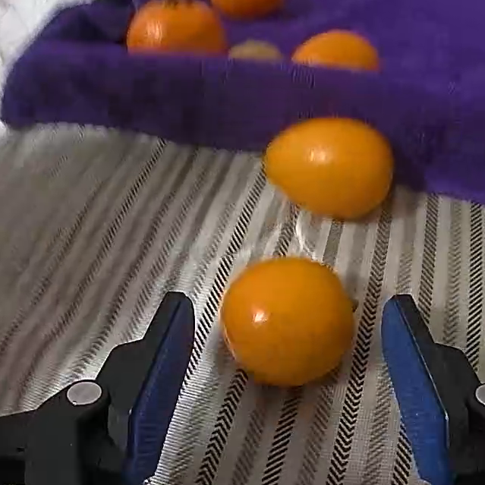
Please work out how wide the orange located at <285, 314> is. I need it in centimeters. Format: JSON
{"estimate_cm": 3.2}
